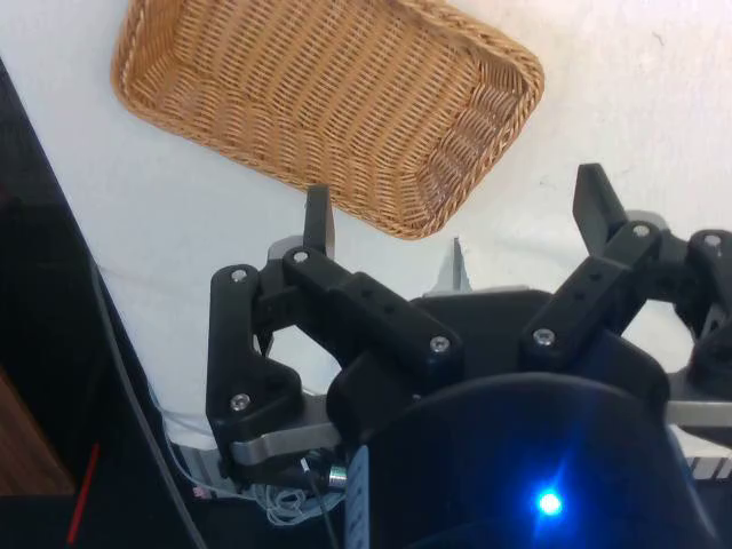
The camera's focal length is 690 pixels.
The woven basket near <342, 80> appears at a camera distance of 58 centimeters.
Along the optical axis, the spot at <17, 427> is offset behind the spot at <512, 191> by 33 centimeters.
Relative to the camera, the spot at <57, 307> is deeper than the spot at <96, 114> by 77 centimeters.
